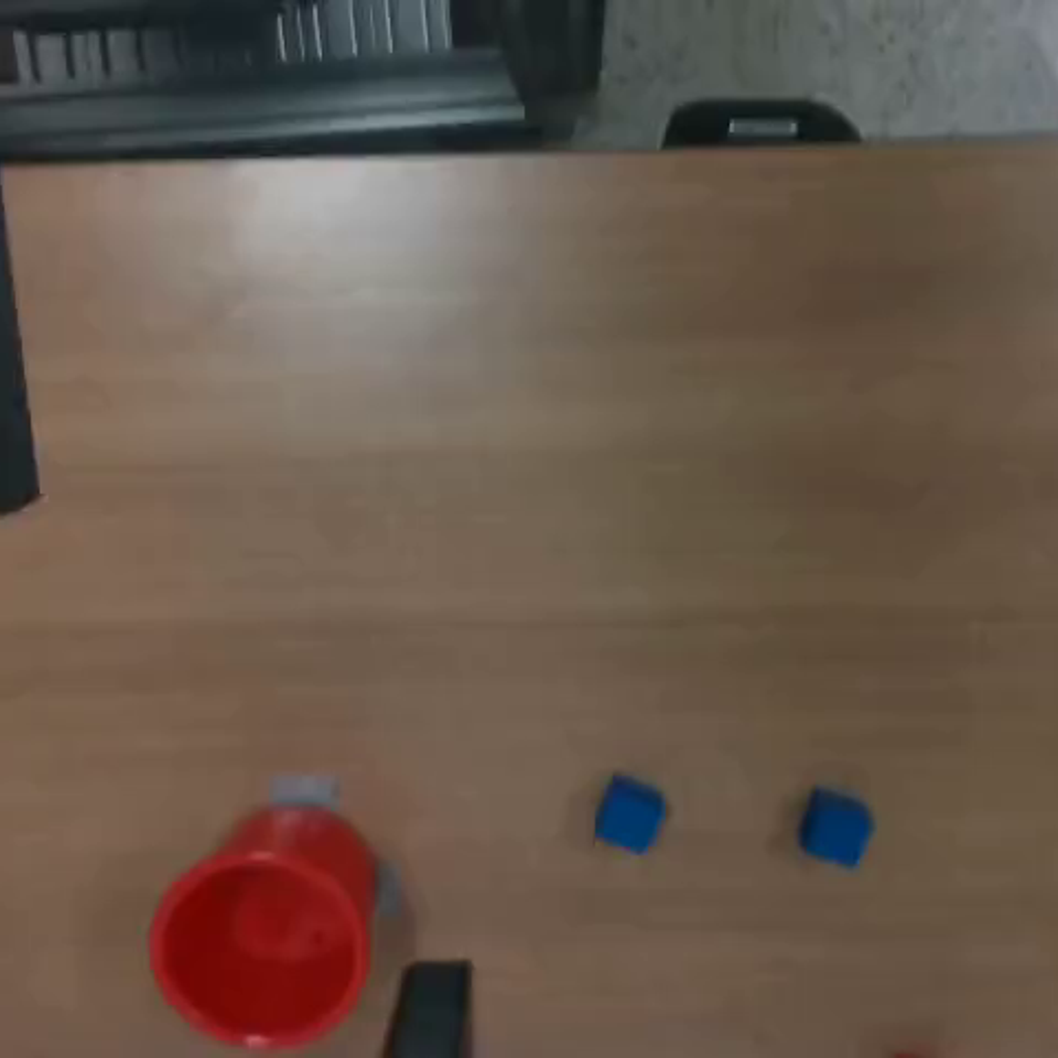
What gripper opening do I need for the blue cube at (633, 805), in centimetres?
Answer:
Somewhere near 2.9 centimetres.
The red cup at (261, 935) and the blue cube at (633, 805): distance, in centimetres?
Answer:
Best guess: 19.7 centimetres.
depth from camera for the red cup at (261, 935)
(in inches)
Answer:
Roughly 26.1 inches.
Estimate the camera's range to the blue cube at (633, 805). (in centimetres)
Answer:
62.8 centimetres or so.
